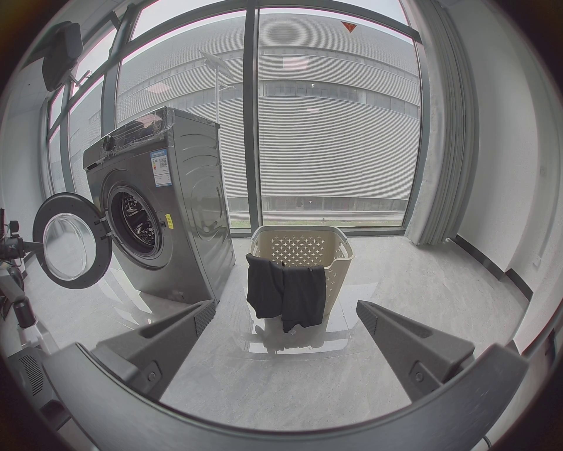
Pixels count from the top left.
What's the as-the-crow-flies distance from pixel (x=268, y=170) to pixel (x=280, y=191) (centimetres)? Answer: Around 19.4 cm.
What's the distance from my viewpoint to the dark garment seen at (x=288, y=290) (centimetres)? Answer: Approximately 48.3 cm.
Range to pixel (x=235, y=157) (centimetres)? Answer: 106.0 cm, roughly.
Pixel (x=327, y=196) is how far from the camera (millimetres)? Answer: It's about 1233 mm away.
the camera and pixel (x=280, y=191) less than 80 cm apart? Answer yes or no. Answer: No
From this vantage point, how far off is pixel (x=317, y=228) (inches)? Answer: I'd estimate 27.4 in.
